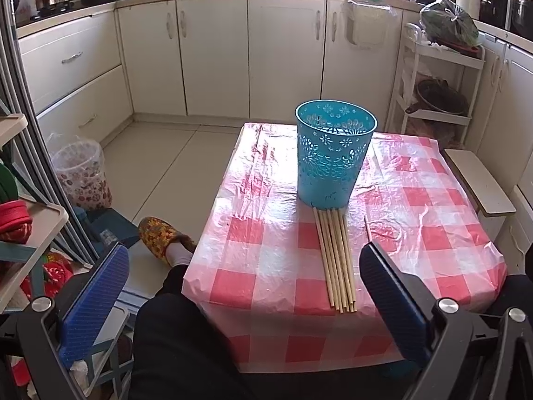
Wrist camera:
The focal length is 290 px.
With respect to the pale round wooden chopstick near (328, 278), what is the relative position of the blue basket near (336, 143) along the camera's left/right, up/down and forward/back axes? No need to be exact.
16 mm right, 188 mm up and 34 mm forward
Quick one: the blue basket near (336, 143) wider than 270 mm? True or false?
false
